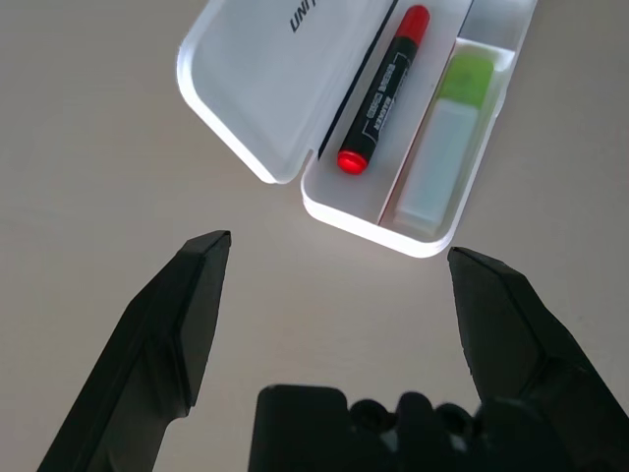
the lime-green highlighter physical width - 0.026 m
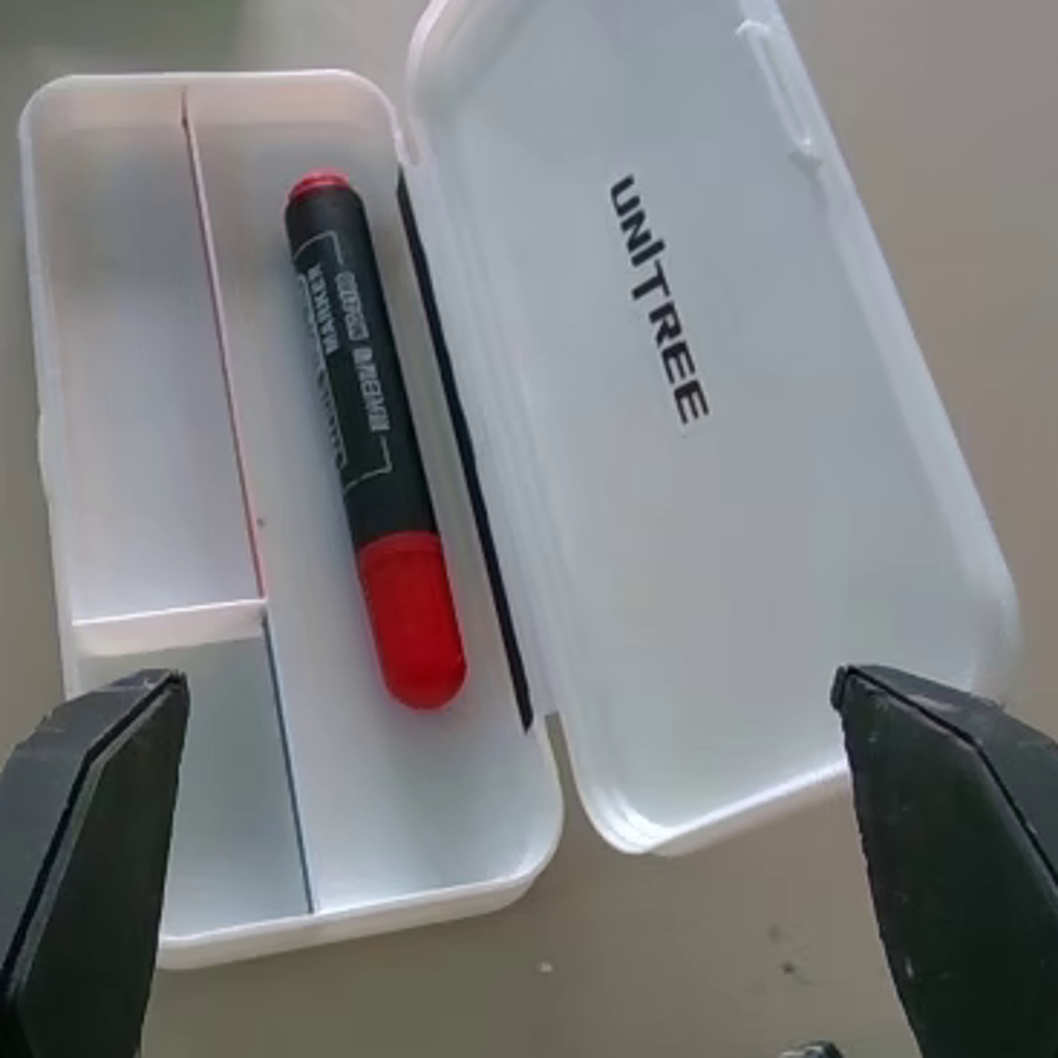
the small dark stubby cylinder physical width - 0.017 m
